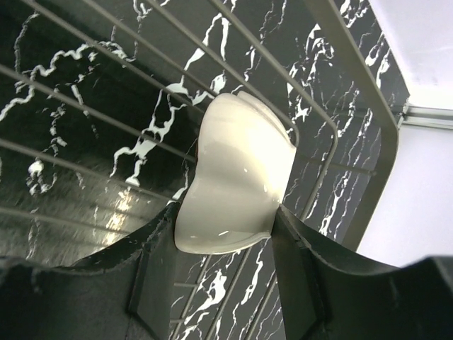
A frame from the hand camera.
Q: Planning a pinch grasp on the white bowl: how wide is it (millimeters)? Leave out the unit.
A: 44
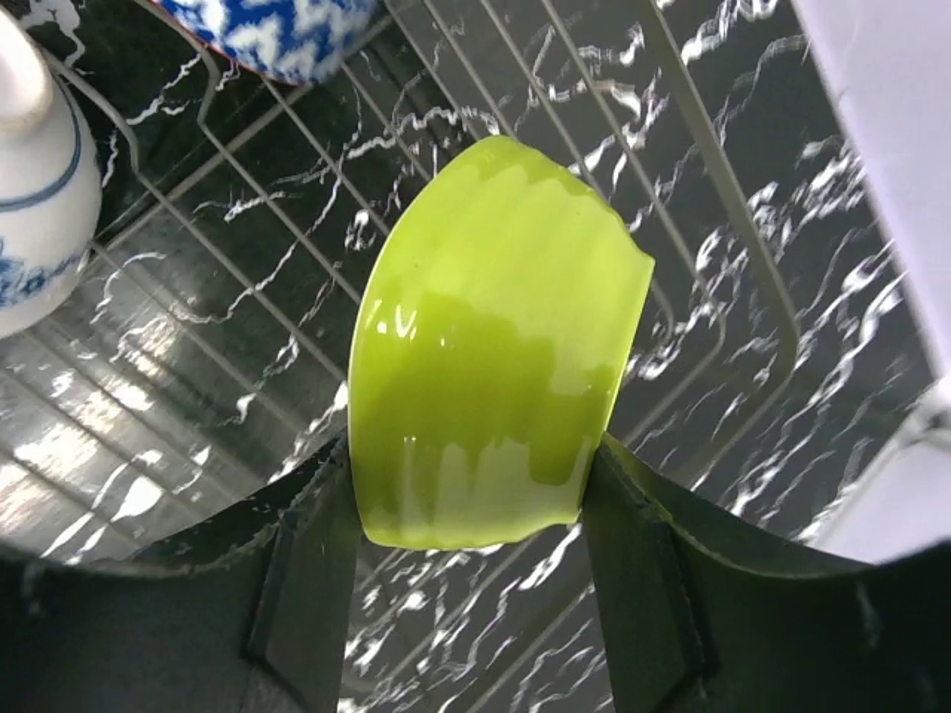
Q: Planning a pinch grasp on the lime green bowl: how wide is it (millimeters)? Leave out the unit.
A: 53
